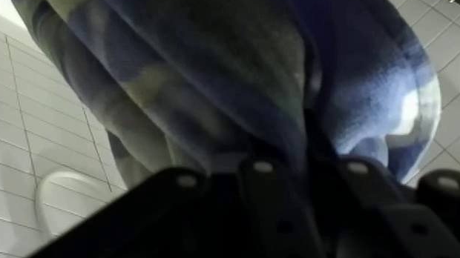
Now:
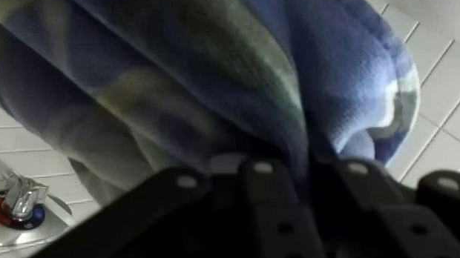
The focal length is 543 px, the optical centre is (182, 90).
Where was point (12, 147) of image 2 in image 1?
hidden
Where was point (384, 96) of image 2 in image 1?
moved
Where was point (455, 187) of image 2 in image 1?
on the gripper
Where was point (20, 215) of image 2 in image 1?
out of view
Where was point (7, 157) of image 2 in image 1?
hidden
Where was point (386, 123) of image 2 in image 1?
moved
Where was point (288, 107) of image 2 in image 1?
moved
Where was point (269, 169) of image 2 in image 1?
on the gripper
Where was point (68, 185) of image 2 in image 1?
out of view
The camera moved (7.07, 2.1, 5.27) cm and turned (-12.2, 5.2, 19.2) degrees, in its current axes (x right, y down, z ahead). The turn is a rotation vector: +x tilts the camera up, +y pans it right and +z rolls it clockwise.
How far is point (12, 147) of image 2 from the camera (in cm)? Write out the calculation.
Same point in image 1: hidden, so can't triangulate
Estimated depth ≈ 104.7 cm
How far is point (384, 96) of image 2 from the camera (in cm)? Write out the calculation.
Same point in image 1: it moved, so can't triangulate
Estimated depth ≈ 15.2 cm
